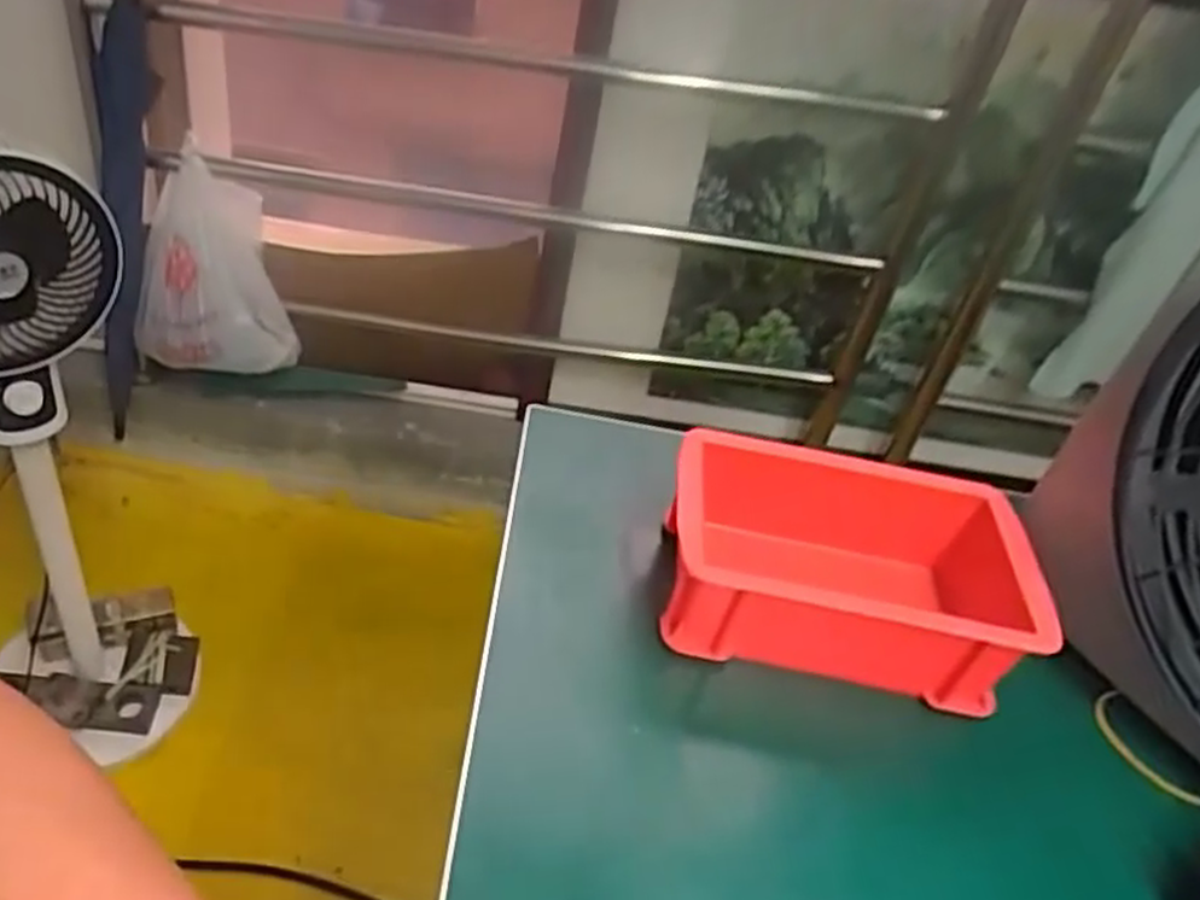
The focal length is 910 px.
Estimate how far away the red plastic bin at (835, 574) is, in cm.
40.3
